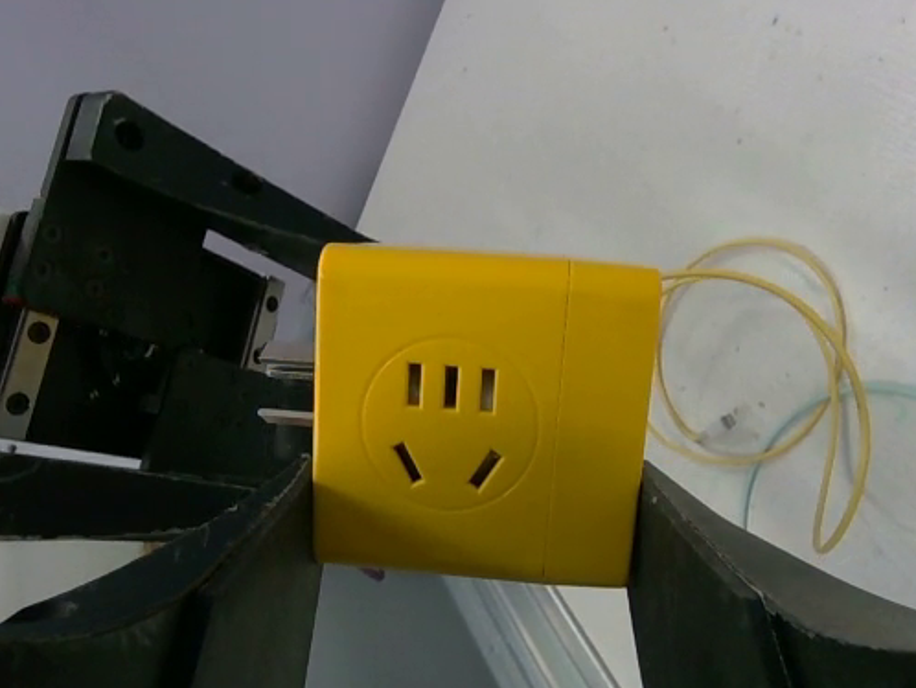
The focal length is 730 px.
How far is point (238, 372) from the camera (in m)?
0.215
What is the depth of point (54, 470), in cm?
17.8
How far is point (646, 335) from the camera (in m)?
0.119
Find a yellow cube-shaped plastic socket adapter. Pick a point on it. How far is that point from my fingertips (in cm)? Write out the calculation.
Where the fingertips would meet: pixel (475, 470), depth ≈ 14.9 cm
Yellow cube-shaped plastic socket adapter: pixel (486, 379), depth ≈ 12.3 cm
Ahead = object depth - fingertip depth = 12.3 - 14.9 = -2.6 cm
Right of the fingertips ≈ 0.2 cm
Down from the fingertips ≈ -1.8 cm
Straight-line distance = sqrt(ahead^2 + right^2 + down^2) = sqrt((-2.6)^2 + 0.2^2 + (-1.8)^2) = 3.2 cm
